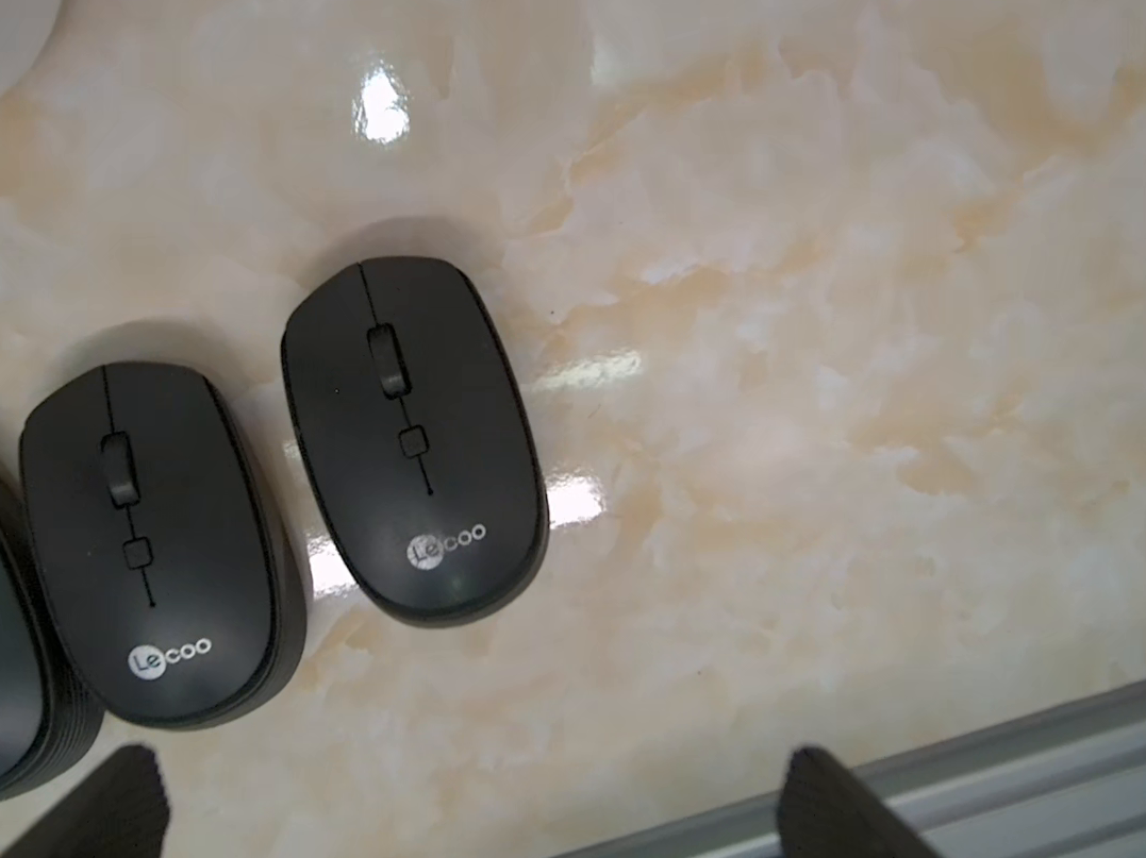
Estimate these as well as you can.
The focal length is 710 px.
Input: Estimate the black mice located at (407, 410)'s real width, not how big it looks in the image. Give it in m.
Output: Just about 0.056 metres.
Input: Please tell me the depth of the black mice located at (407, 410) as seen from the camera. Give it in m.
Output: The camera is 0.176 metres from the black mice located at (407, 410).
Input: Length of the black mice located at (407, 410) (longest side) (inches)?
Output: Maybe 3.6 inches.
